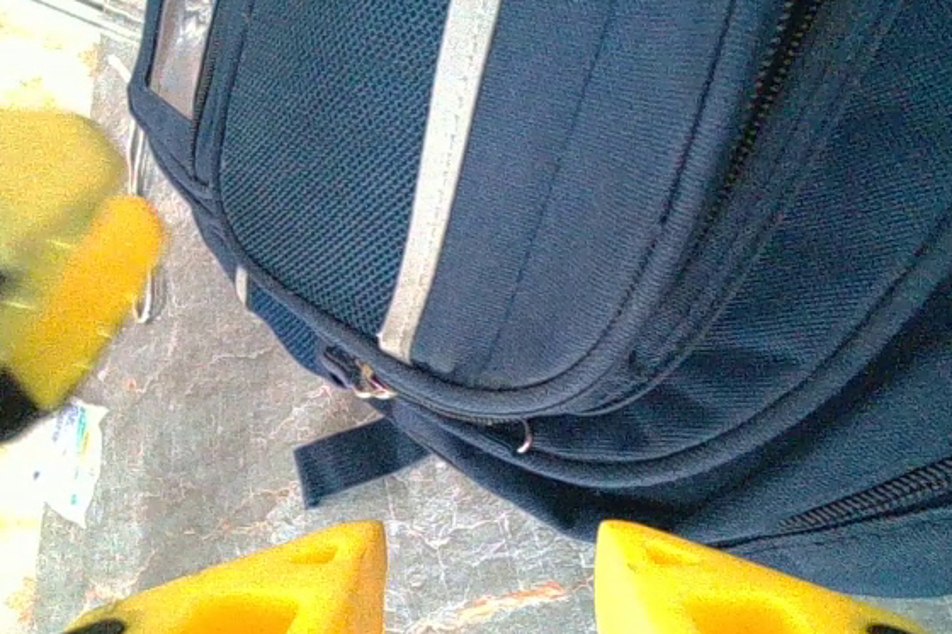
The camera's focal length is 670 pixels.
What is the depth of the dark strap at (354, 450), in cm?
30.2
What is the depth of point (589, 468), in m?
0.160
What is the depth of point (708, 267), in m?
0.118
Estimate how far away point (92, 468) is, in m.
0.523
